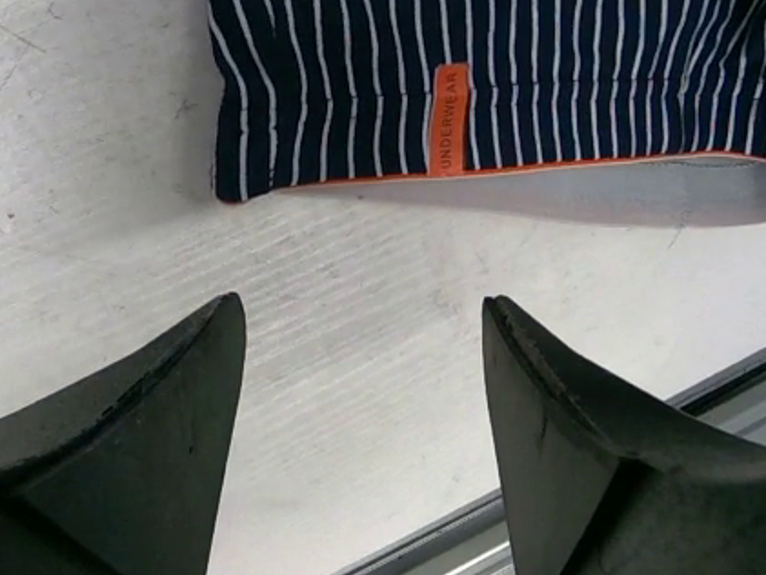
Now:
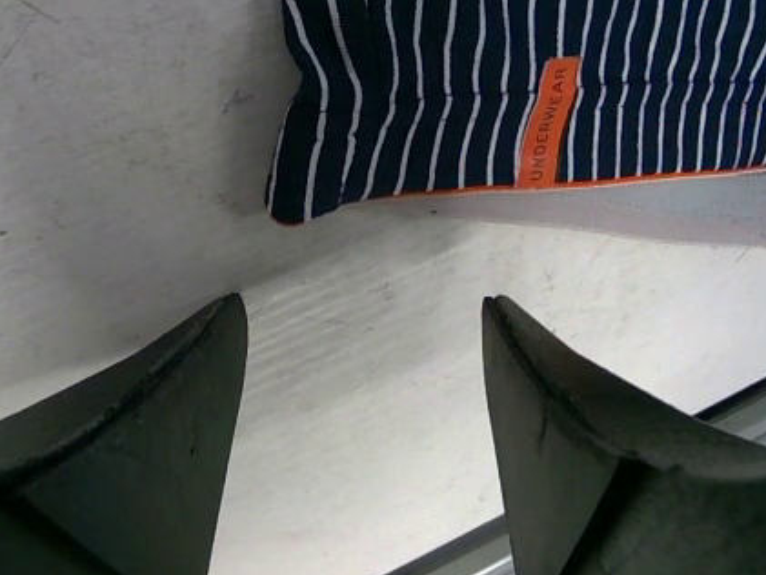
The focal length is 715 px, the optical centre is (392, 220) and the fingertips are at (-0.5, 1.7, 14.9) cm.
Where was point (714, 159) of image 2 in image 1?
[610, 148]
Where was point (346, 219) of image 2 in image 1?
[286, 205]
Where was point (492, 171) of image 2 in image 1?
[405, 161]
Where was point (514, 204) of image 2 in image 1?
[432, 191]
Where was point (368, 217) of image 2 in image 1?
[305, 203]
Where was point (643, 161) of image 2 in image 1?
[542, 150]
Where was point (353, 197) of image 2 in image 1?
[284, 182]
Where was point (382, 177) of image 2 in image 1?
[306, 165]
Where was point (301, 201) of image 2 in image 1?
[236, 183]
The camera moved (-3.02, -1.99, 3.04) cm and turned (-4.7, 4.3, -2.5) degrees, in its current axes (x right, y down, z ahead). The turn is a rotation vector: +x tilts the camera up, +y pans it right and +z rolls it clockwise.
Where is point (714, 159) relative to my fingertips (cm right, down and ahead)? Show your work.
Match in image 1: (610, 148)
Lens distortion: small
Without the rotation = (610, 148) rotated by (4.7, -4.3, 2.5) degrees = (559, 99)
Shift in x = 559 - 714 = -155 px
Pixels from centre = 559 - 392 = 167 px
Depth = (focal length * move right - pixels from centre * move ahead) / shift = (715 * (-3.02) - 167 * 3.04) / (-155) = (-2159.3 - 507.68) / (-155) = -2666.98 / (-155) = 17.2 cm
Right of the camera = (x - centre x) * depth / focal length = (714 - 392) * 17.2 / 715 = 7.7 cm
Down from the camera = (y - centre y) * depth / focal length = (159 - 220) * 17.2 / 715 = -1.5 cm
From the fingertips = (right, down, depth) - fingertips = (7.7, -1.5, 17.2) - (-0.5, 1.7, 14.9) = (8.2, -3.2, 2.3) cm
Between the fingers? no
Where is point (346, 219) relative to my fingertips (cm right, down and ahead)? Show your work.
Match in image 1: (286, 205)
Lens distortion: small
Without the rotation = (286, 205) rotated by (4.7, -4.3, 2.5) degrees = (232, 140)
Shift in x = 232 - 346 = -114 px
Pixels from centre = 232 - 392 = -160 px
Depth = (focal length * move right - pixels from centre * move ahead) / shift = (715 * (-3.02) - (-160) * 3.04) / (-114) = (-2159.3 - (-486.4)) / (-114) = -1672.9 / (-114) = 14.7 cm
Right of the camera = (x - centre x) * depth / focal length = (346 - 392) * 14.7 / 715 = -0.9 cm
Down from the camera = (y - centre y) * depth / focal length = (219 - 220) * 14.7 / 715 = 0.0 cm
From the fingertips = (right, down, depth) - fingertips = (-0.9, 0.0, 14.7) - (-0.5, 1.7, 14.9) = (-0.4, -1.7, -0.2) cm
Between the fingers? maybe
